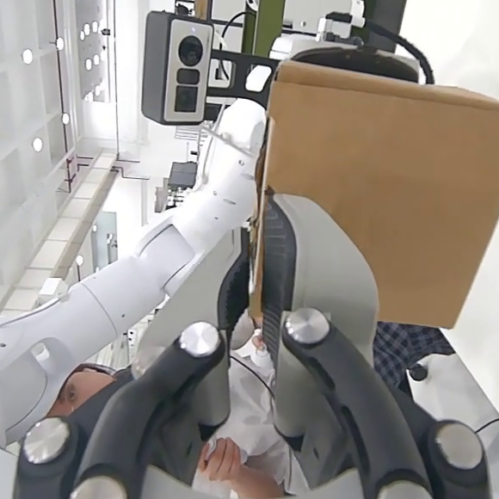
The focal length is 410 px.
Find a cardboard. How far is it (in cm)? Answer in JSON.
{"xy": [414, 169], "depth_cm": 14.4}
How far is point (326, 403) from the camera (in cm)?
8.0
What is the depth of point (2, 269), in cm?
540.2
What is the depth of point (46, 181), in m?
6.32
